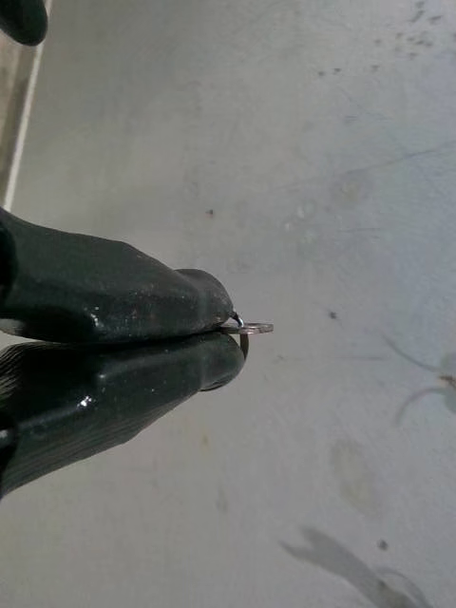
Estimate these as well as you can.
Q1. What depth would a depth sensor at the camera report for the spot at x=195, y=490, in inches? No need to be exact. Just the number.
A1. 18

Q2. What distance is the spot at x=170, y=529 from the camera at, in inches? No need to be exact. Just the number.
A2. 18

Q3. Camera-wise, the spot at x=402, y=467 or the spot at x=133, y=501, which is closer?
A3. spot at x=402, y=467

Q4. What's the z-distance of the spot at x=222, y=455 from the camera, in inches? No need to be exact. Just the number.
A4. 18

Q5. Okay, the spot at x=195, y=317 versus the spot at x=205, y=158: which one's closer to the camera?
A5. spot at x=195, y=317

